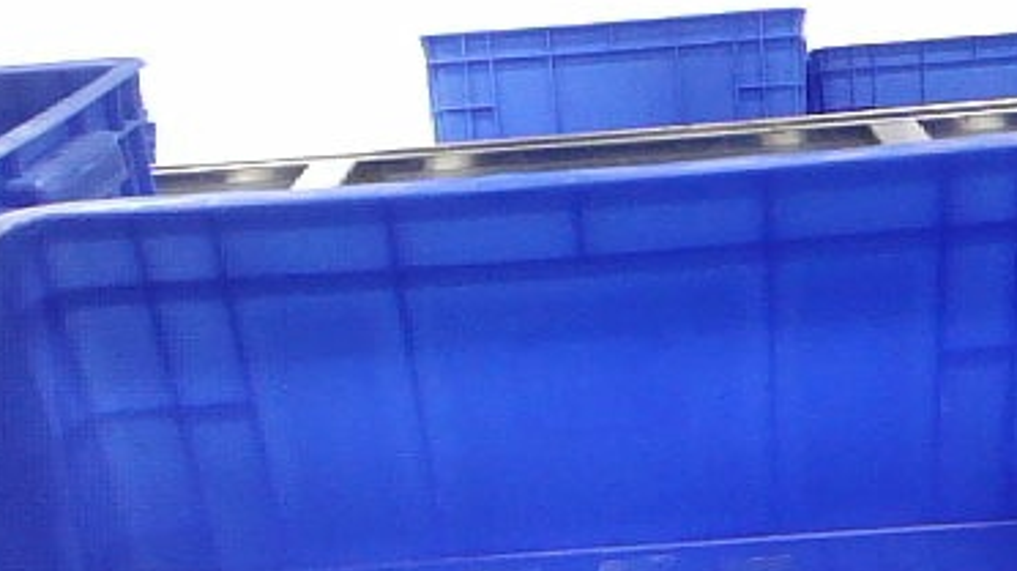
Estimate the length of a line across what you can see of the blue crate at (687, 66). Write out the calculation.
Actual size ~ 42.1 cm
Edge pixels: (430, 90), (804, 61)
Size in the image = sqrt((804 - 430)**2 + (90 - 61)**2) = 375 px
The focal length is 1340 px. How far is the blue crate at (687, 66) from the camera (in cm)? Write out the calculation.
Distance from the camera = focal length * actual size / size in the image = 1340 * 42.1 / 375 = 150.4 cm
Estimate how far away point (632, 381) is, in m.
0.522
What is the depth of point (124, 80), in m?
0.758
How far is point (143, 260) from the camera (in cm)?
50.0
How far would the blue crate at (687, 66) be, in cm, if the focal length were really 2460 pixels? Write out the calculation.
Distance from the camera = focal length * actual size / size in the image = 2460 * 42.1 / 375 = 276.2 cm
